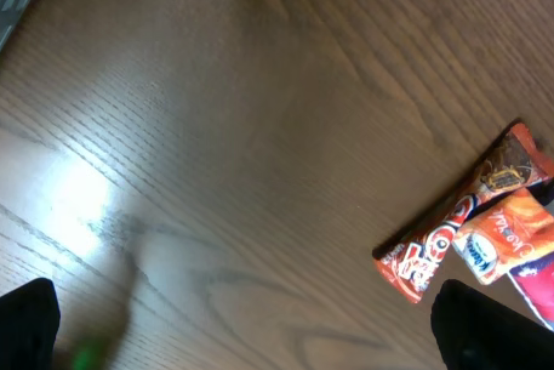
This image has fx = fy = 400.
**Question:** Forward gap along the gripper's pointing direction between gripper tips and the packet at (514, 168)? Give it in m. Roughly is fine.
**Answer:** 0.22

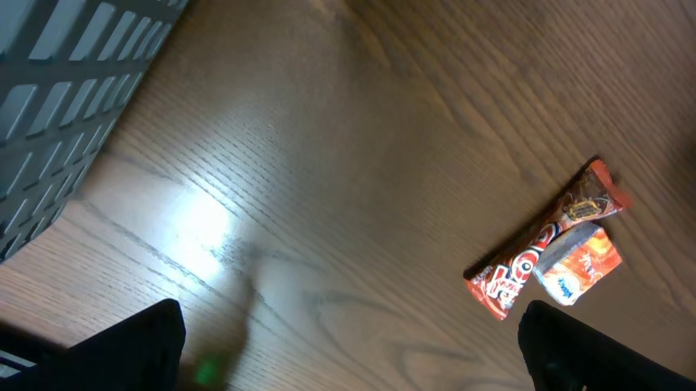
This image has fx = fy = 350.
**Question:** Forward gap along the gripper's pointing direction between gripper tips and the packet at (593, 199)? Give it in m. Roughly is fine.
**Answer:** 0.22

